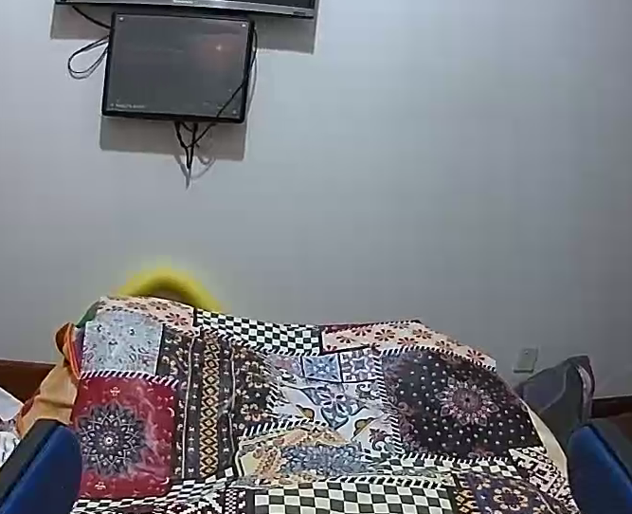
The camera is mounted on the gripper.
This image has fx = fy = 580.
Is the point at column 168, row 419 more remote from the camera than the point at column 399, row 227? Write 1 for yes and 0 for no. 0
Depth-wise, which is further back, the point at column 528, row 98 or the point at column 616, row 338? the point at column 616, row 338
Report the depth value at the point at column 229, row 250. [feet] approximately 5.5 feet
